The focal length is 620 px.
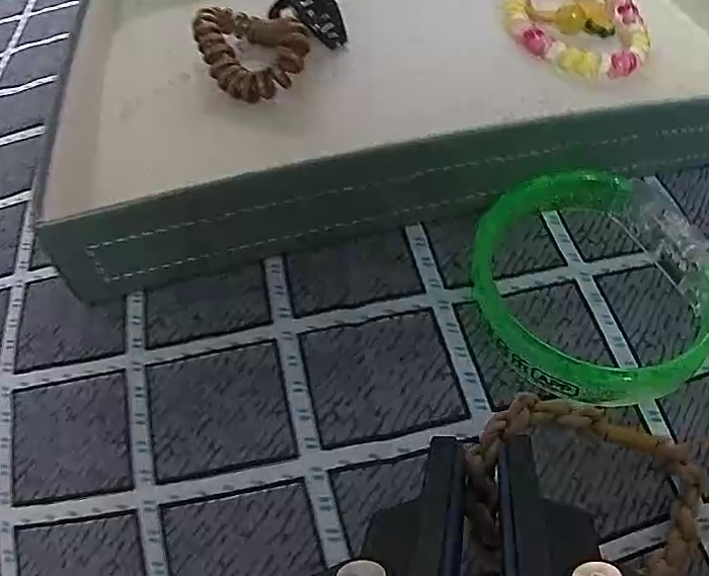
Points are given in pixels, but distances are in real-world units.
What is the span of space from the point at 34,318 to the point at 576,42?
234 millimetres

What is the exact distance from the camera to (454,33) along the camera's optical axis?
0.248 meters

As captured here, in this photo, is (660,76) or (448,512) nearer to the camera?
(448,512)

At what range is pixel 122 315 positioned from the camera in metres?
0.174

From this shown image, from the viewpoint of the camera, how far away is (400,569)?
81 mm

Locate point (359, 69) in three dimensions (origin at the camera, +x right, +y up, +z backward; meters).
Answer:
(0.000, 0.084, -0.233)

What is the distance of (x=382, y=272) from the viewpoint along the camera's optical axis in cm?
17.8

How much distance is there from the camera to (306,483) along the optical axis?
142 millimetres

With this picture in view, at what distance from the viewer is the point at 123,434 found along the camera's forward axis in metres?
0.152

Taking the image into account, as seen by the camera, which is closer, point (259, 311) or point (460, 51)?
point (259, 311)

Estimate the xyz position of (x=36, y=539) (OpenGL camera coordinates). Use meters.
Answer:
(-0.084, -0.061, -0.135)

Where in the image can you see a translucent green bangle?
(602, 292)

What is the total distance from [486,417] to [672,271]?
0.075m

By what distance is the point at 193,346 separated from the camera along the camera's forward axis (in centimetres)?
16.6

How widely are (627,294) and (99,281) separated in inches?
5.99

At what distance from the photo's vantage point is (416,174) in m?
0.168

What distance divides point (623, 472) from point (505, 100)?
0.463 ft

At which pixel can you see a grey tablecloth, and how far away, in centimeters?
[72,413], 15.6 centimeters

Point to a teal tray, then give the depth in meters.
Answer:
[437, 185], 0.173 meters

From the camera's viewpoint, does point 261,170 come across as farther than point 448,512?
Yes
